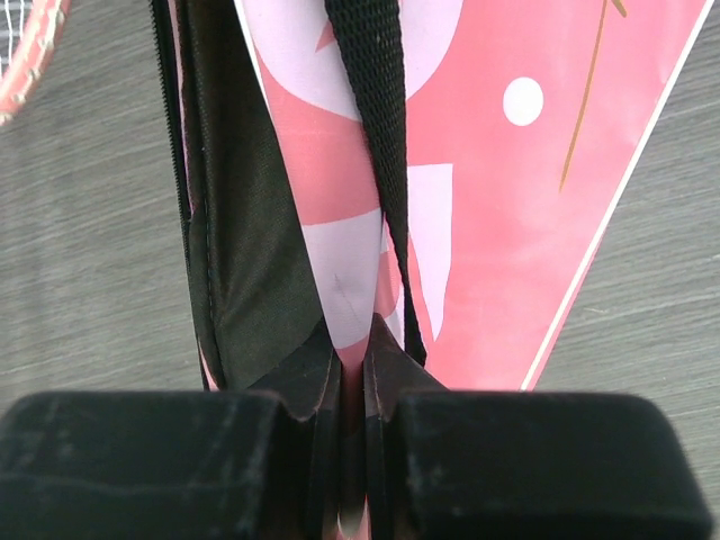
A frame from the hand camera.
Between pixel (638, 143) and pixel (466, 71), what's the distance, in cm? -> I get 8.8cm.
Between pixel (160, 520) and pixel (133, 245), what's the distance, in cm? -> I get 23.1cm.
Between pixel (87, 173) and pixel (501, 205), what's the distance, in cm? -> I get 20.6cm.
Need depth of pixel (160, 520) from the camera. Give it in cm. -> Depth: 2.9cm.
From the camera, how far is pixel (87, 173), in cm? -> 22.2cm from the camera.
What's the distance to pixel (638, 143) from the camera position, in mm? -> Looks like 198mm.
